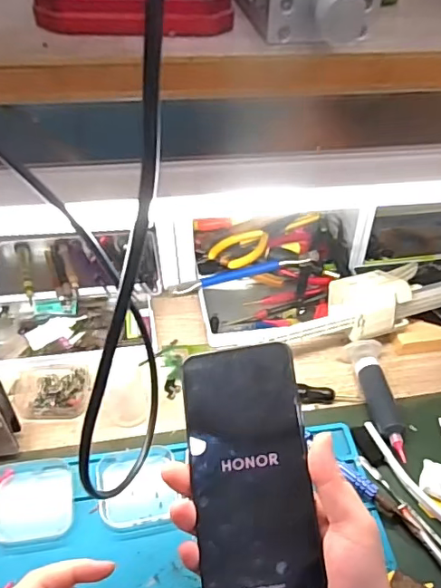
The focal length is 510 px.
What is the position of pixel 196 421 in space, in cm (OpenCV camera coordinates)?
(-1.5, 8.2, 31.9)

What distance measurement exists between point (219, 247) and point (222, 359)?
0.960 feet

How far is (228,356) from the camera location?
0.333 m

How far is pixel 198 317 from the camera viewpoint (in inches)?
22.40

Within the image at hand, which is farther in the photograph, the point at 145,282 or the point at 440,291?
the point at 145,282

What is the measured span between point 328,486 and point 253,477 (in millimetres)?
47

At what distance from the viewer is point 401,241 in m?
0.653

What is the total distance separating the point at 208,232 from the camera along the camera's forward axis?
646mm

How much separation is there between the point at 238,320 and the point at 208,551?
1.013ft

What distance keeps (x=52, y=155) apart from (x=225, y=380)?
0.154 m

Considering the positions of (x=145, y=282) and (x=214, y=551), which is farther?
(x=145, y=282)

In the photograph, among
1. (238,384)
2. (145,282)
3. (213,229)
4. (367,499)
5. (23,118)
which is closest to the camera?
(23,118)

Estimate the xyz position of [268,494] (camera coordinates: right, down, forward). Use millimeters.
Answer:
(29, 121, 293)

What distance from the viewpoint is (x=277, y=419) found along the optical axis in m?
0.311

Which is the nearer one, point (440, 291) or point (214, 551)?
point (214, 551)

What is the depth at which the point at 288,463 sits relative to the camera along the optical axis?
0.978 feet

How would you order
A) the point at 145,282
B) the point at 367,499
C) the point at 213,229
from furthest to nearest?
1. the point at 213,229
2. the point at 145,282
3. the point at 367,499

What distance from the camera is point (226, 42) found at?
289 millimetres

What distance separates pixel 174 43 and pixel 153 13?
0.129m

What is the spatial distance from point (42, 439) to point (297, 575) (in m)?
0.275

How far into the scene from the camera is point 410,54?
28.6 centimetres

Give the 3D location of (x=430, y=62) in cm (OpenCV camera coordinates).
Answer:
(10.9, -11.5, 29.0)

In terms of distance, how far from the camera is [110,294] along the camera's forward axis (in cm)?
58.2
